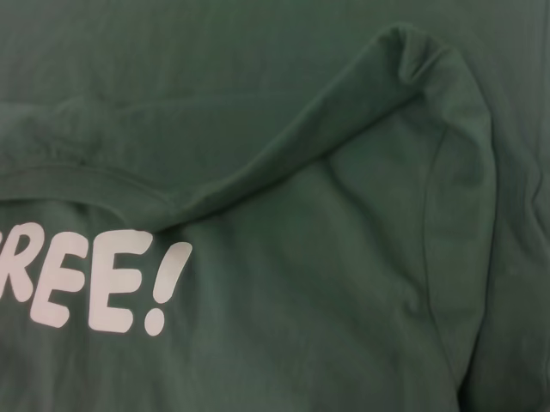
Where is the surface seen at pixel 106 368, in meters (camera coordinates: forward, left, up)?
(0.271, 0.090, -0.083)

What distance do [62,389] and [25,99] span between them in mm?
216

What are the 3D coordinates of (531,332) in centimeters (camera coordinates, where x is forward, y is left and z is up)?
(20.5, -9.8, -4.9)

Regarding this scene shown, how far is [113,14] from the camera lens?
1.265ft

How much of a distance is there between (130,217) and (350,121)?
13.0 centimetres

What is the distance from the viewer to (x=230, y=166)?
0.287 meters

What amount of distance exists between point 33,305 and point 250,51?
0.653 ft

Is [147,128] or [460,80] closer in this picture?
[460,80]

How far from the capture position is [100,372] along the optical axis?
0.271 metres

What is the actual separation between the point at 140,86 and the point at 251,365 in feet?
0.663

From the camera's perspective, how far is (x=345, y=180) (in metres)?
0.260

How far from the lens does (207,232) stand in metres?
0.279

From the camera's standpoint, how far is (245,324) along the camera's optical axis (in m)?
0.247

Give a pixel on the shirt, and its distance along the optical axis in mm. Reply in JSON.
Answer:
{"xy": [326, 283], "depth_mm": 239}

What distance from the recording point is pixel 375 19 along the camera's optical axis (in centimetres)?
29.5

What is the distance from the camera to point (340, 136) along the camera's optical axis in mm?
263

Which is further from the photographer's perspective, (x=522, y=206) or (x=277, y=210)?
(x=277, y=210)

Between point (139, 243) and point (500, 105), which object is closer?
point (500, 105)
